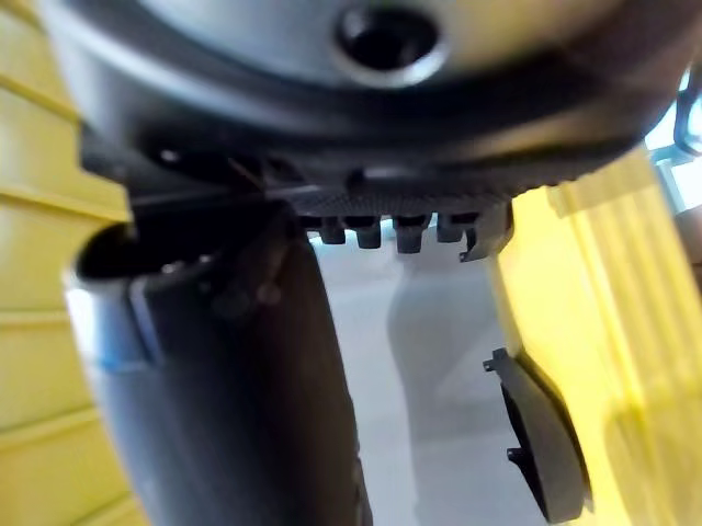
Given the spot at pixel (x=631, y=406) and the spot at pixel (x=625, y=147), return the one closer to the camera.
the spot at pixel (x=625, y=147)
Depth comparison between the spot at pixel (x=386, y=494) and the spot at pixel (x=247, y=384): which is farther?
the spot at pixel (x=386, y=494)
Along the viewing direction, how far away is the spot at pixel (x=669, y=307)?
7.3 centimeters
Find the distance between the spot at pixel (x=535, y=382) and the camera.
11.0 centimeters
